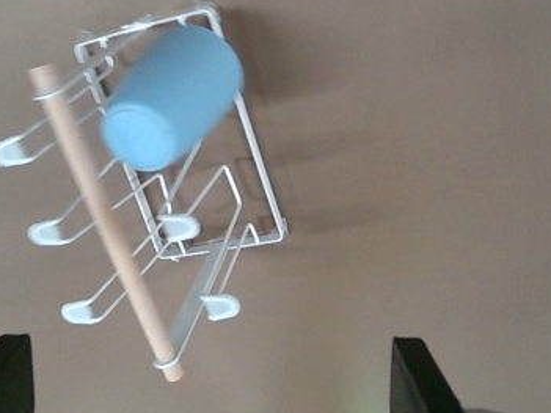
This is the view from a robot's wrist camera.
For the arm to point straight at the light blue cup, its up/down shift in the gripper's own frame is 7.1 cm up.
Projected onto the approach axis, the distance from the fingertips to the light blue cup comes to 23.7 cm.
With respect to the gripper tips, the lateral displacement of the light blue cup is 4.1 cm to the left.
